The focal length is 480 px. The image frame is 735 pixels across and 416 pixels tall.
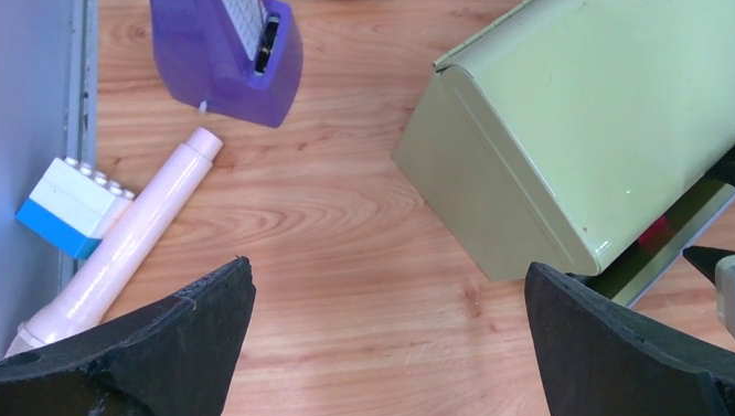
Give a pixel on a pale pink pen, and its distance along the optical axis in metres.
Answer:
(127, 245), 0.385 metres

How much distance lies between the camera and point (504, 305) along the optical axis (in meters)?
0.434

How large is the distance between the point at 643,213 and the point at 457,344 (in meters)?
0.213

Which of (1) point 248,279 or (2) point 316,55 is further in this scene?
(2) point 316,55

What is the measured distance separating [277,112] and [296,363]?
21.8 centimetres

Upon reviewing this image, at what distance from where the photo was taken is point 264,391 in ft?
1.315

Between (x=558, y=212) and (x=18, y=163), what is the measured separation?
0.411 meters

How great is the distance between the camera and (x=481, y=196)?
0.337m

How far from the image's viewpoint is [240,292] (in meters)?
0.138

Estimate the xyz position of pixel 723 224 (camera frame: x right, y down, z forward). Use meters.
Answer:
(0.371, 0.017, 0.474)

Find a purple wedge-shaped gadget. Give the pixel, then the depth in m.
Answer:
(225,35), 0.330 m

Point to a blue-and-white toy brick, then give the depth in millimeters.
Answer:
(71, 205), 383 millimeters

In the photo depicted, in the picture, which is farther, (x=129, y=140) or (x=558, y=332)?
(x=129, y=140)

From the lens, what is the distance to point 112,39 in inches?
17.53

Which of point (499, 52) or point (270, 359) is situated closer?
point (499, 52)

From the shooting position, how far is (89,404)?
70 mm

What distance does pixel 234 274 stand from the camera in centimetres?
13.3

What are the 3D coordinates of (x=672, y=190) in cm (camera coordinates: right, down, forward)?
(18.1, -1.0, 27.2)

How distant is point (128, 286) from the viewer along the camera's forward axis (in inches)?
15.98

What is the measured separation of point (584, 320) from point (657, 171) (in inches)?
8.38
